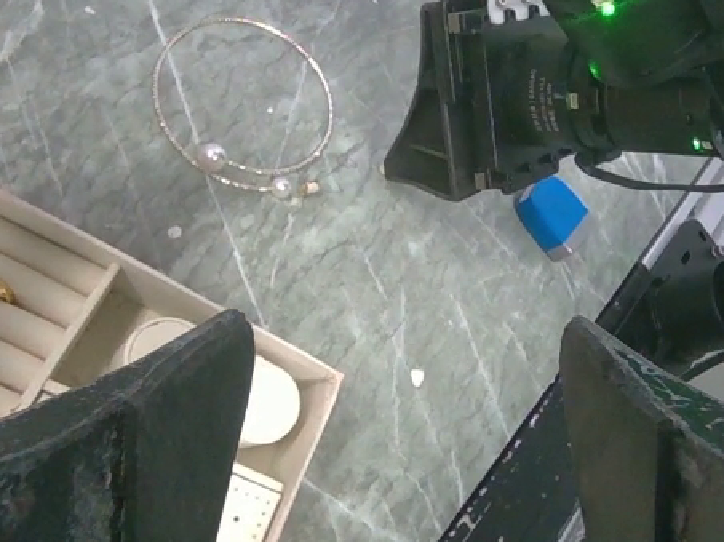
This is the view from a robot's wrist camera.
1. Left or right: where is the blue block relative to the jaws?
right
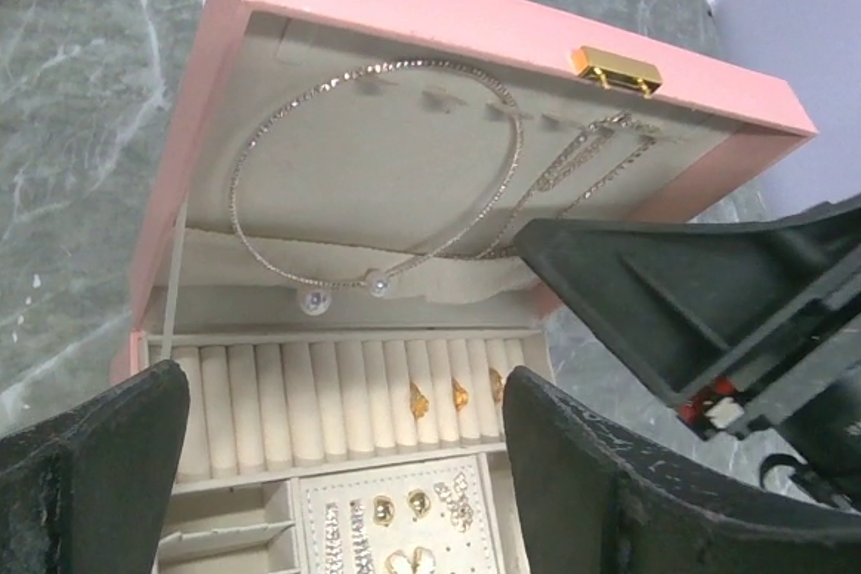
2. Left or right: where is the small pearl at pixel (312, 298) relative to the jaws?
left
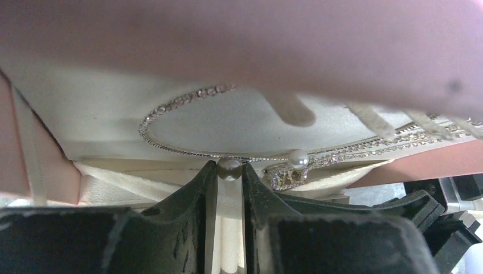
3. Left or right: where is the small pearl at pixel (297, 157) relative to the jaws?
right
